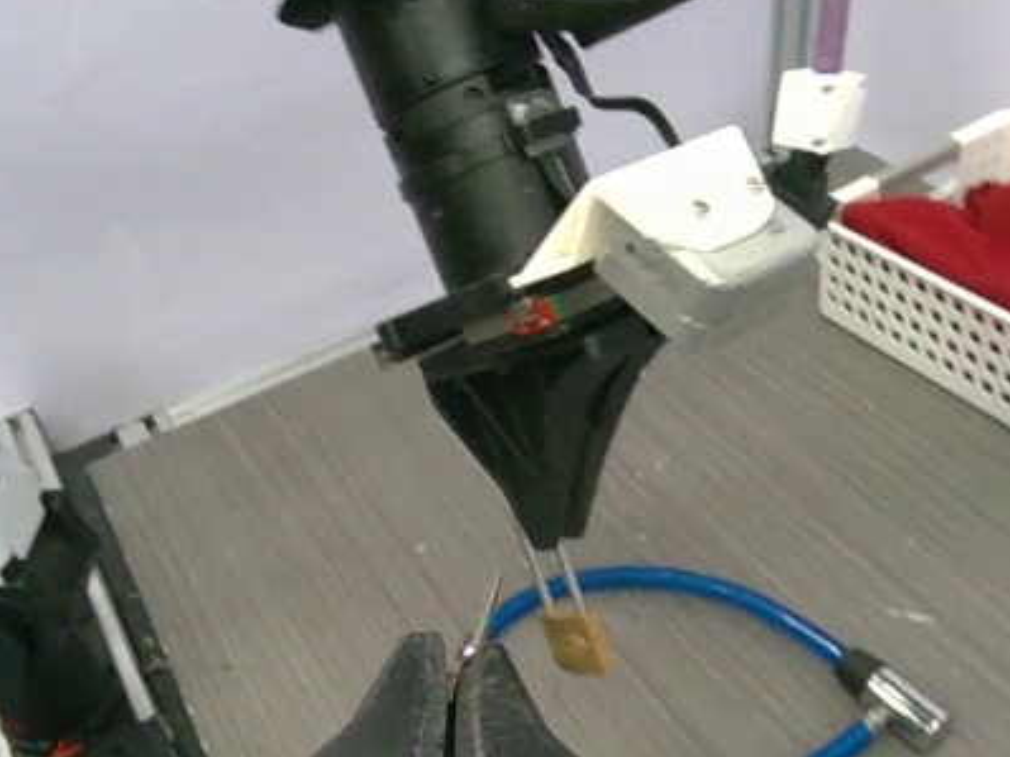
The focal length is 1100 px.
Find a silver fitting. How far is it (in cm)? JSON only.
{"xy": [904, 712], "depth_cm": 53.6}
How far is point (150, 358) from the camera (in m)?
0.877
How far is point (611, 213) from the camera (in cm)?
27.6
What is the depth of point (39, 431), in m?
0.836
